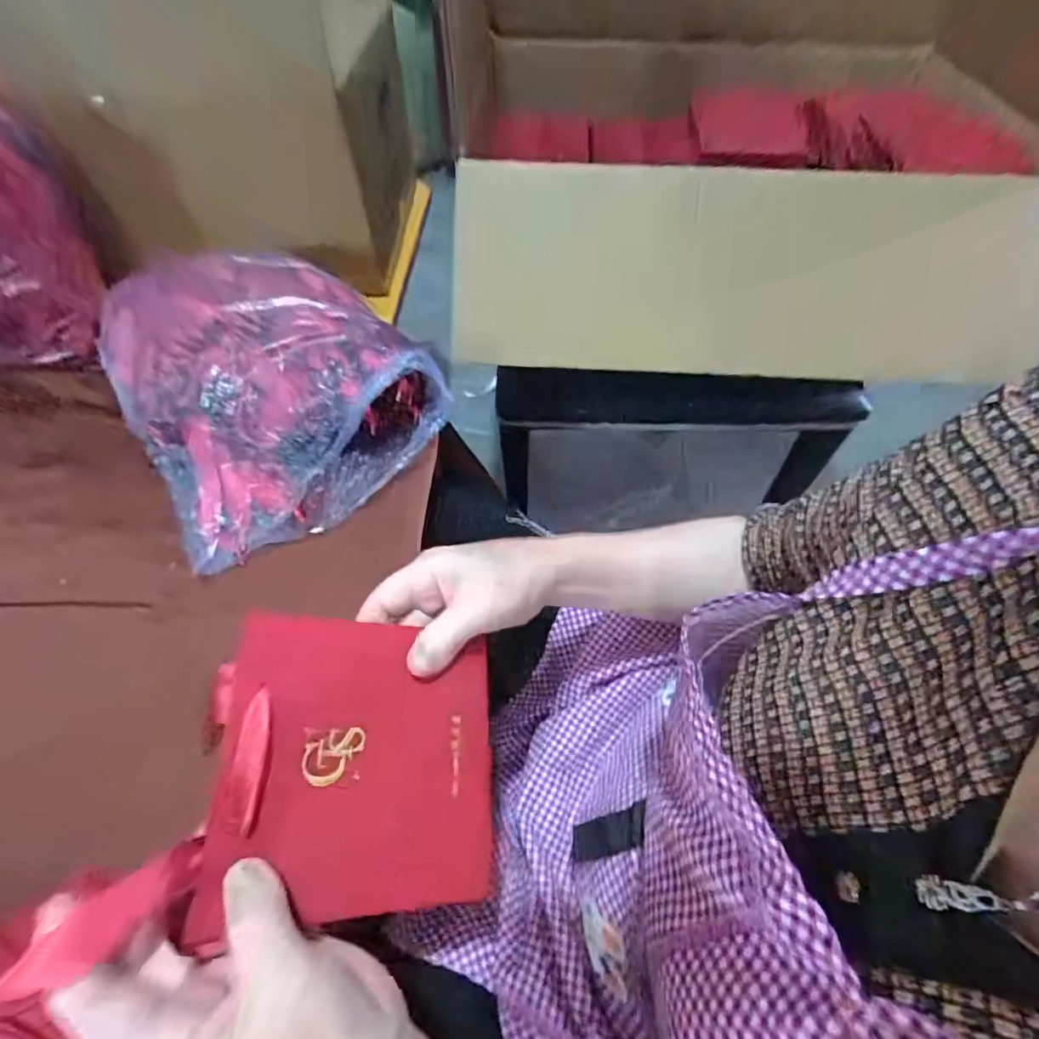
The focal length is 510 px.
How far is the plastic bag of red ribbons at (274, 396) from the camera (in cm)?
51.2
